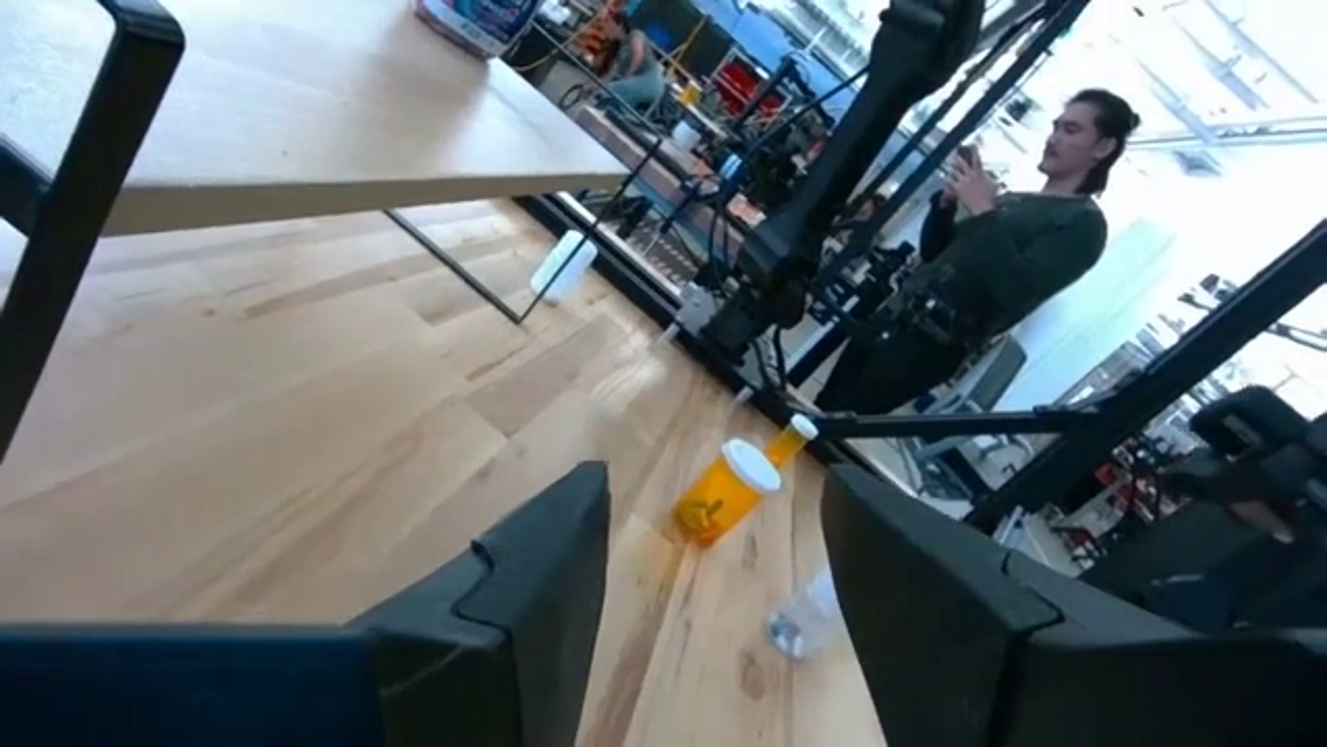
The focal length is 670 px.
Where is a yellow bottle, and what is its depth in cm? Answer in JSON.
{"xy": [739, 478], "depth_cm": 43.4}
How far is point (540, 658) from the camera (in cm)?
6.5
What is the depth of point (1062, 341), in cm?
405.9
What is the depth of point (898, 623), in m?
0.08
